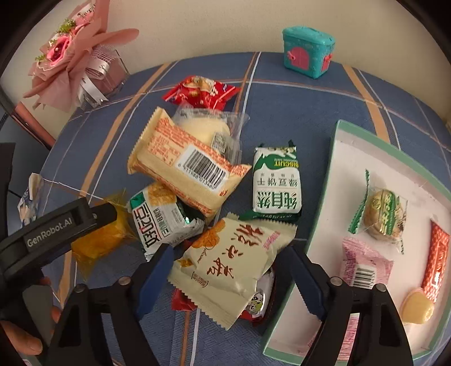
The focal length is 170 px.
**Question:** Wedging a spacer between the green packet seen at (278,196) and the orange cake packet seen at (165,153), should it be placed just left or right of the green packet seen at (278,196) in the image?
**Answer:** left

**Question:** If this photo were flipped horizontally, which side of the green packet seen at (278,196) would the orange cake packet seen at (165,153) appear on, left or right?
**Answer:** right

